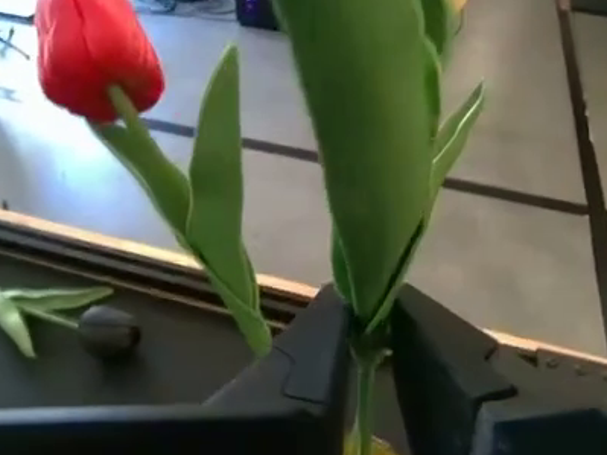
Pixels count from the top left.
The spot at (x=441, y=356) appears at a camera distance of 7.2 centimeters.
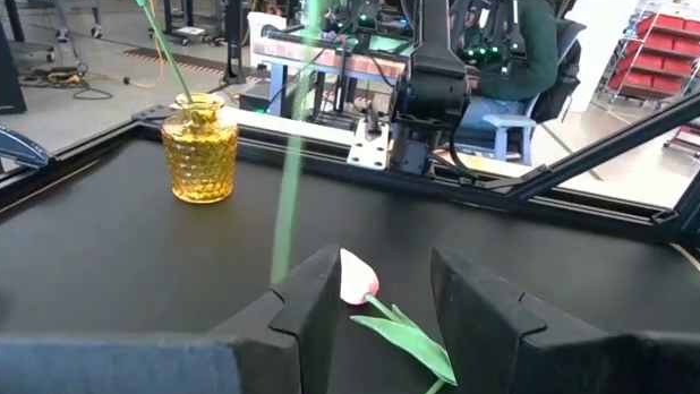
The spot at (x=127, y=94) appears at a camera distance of 314.2 centimeters.
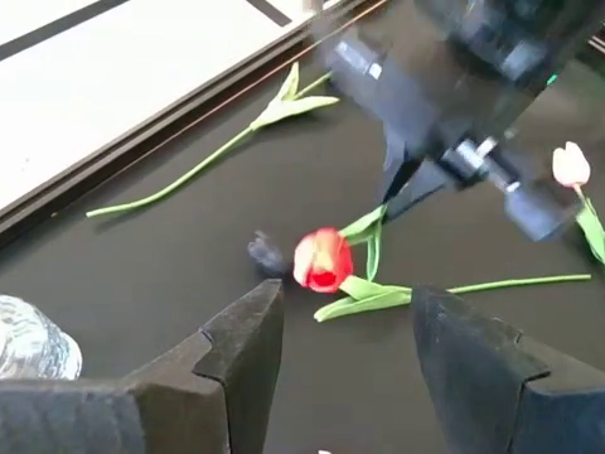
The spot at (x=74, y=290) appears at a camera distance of 33.6 centimeters.
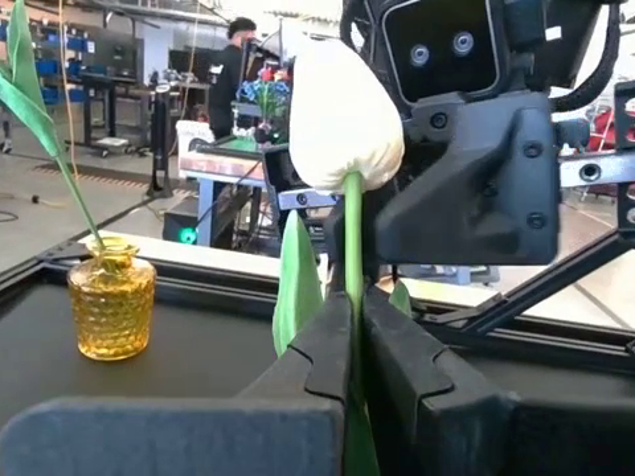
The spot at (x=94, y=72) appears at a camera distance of 465.9 centimeters.
